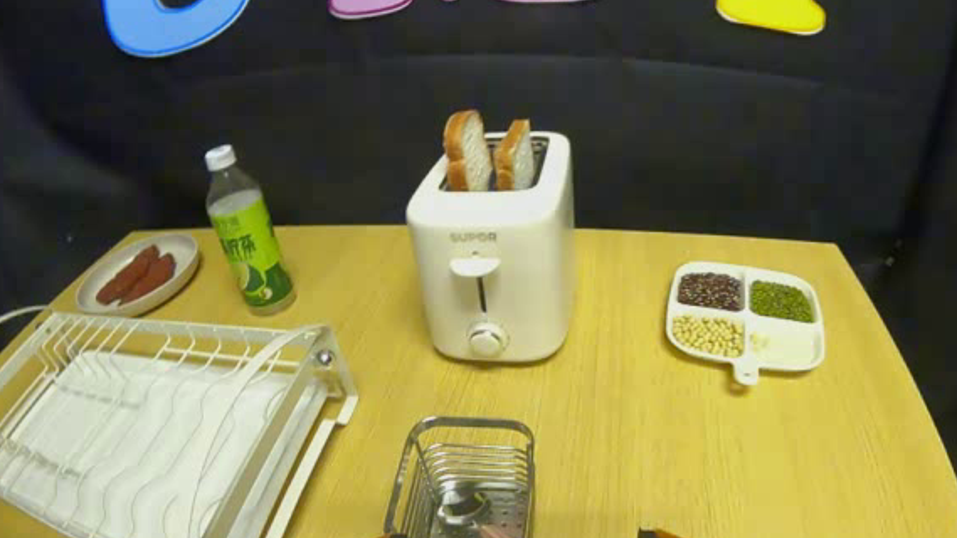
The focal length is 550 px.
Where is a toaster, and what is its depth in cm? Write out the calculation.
Position in the image: (488, 234)
Edges: (414, 251), (572, 245)
Size in pixels = √((572 - 414)² + (251 - 245)²) = 158 px
True size ≈ 12.0 cm
Depth = focal length × true size / size in pixels = 550 × 12.0 / 158 = 41.8 cm
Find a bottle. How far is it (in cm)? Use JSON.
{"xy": [234, 192], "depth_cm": 47.1}
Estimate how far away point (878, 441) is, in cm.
36.0
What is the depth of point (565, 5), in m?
0.566
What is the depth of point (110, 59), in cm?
57.2
